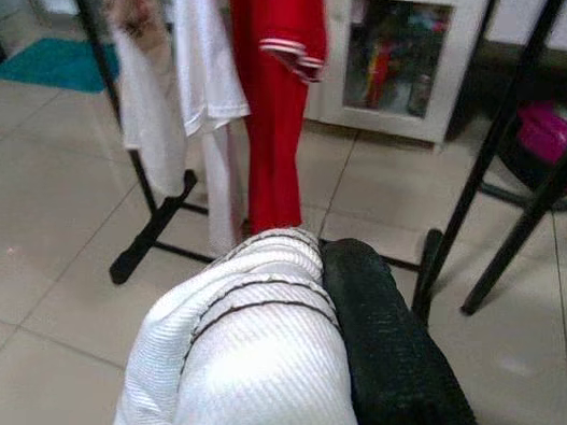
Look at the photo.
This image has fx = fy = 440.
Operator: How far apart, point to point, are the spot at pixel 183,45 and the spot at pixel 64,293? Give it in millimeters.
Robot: roughly 675 mm
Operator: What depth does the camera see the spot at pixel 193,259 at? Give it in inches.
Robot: I'd say 37.5 in.
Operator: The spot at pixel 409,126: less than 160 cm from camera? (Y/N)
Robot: Y
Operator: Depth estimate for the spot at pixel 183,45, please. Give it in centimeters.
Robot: The spot at pixel 183,45 sits about 46.3 cm away.
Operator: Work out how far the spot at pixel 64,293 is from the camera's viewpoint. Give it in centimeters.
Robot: About 91.1 cm from the camera.
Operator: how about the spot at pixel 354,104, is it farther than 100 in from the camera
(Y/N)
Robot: N
